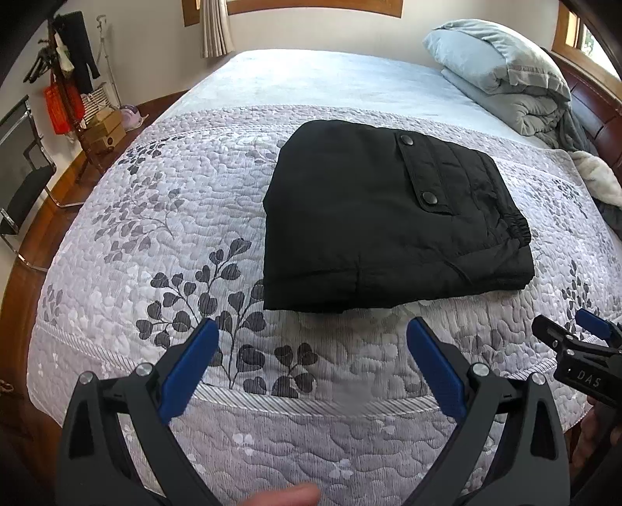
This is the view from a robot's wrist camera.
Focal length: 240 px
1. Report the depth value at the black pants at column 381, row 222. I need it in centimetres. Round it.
Approximately 19 cm
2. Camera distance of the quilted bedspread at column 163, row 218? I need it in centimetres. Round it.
Approximately 28 cm
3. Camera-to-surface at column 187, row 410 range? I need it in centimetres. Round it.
Approximately 16 cm
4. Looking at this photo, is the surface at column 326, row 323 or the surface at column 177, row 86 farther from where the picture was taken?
The surface at column 177, row 86
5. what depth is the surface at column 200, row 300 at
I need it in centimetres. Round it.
Approximately 22 cm
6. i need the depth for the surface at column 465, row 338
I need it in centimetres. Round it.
Approximately 20 cm
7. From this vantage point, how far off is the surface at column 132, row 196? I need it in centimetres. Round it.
Approximately 31 cm
